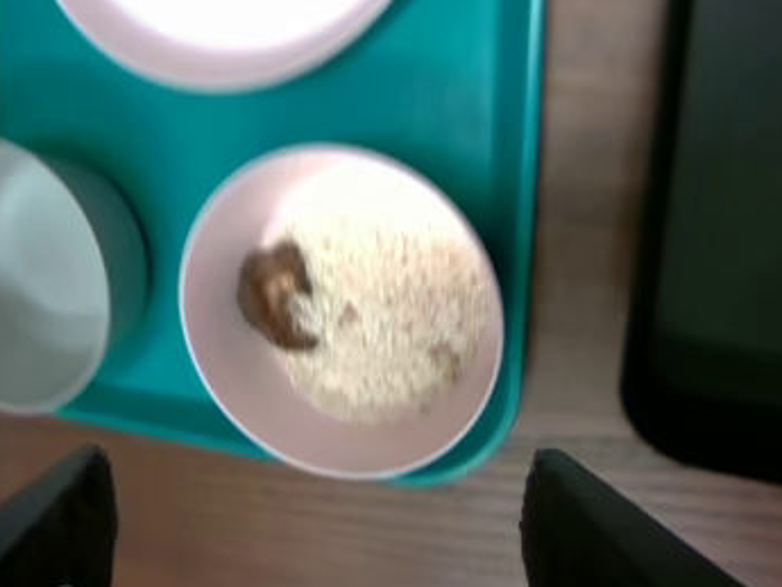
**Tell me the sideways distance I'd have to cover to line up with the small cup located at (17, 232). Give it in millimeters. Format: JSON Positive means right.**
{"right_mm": -148}

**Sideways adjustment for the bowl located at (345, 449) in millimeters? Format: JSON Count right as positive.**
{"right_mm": 11}

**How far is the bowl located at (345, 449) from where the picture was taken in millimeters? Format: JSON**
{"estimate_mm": 279}

